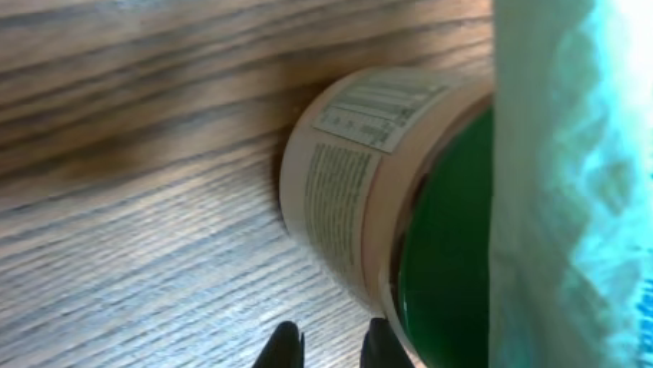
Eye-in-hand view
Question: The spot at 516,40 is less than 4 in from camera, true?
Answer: Yep.

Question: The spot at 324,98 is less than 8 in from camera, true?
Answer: Yep.

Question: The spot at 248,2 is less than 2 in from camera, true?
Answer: Nope.

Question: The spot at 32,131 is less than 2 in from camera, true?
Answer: Nope.

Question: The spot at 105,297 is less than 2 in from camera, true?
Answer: Nope.

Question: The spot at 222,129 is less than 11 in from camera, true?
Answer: Yep.

